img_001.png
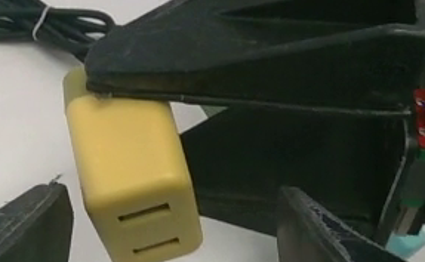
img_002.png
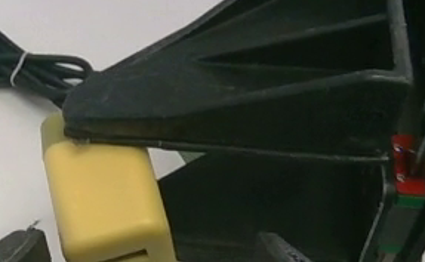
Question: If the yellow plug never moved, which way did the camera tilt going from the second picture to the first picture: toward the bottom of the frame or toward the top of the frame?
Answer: toward the bottom of the frame

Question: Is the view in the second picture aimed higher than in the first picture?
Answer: yes

